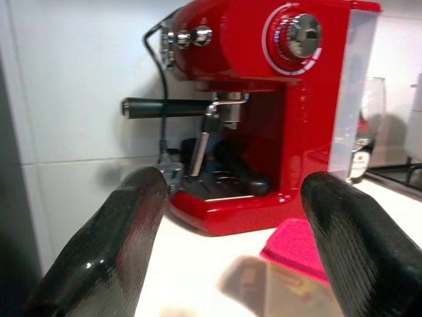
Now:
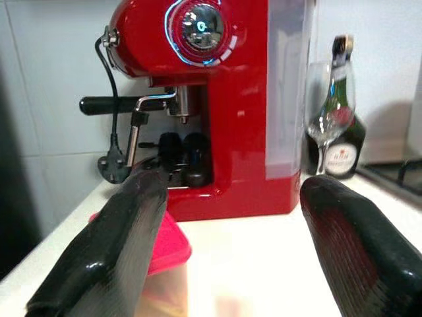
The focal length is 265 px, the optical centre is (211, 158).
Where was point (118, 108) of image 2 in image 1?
[165, 112]
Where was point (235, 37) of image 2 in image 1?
[319, 49]
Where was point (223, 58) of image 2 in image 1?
[307, 68]
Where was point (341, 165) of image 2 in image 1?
[357, 170]
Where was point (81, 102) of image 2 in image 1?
[124, 103]
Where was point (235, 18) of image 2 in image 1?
[322, 30]
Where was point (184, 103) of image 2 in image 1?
[235, 109]
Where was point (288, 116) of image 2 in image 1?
[350, 125]
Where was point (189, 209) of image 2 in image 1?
[258, 217]
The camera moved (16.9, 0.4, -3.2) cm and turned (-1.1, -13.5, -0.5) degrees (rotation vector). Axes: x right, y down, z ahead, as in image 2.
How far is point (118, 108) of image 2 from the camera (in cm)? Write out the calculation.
In image 1: (165, 112)
Lens distortion: small
With the camera's turn undone = (165, 112) rotated by (1.1, 13.5, 0.5) degrees = (228, 107)
Disparity in x = 228 - 118 = 110 px
Pixels from centre = 228 - 211 = 17 px
Depth = (focal length · move right - pixels from centre · move ahead) / disparity = (265 · 16.9 - 17 · (-3.2)) / 110 = (4478.5 - (-54.4)) / 110 = 4532.9 / 110 = 41.2 cm
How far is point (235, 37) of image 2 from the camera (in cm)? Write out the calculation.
In image 1: (319, 49)
Lens distortion: small
With the camera's turn undone = (319, 49) rotated by (1.1, 13.5, 0.5) degrees = (404, 28)
Disparity in x = 404 - 235 = 169 px
Pixels from centre = 404 - 211 = 193 px
Depth = (focal length · move right - pixels from centre · move ahead) / disparity = (265 · 16.9 - 193 · (-3.2)) / 169 = (4478.5 - (-617.6)) / 169 = 5096.1 / 169 = 30.2 cm
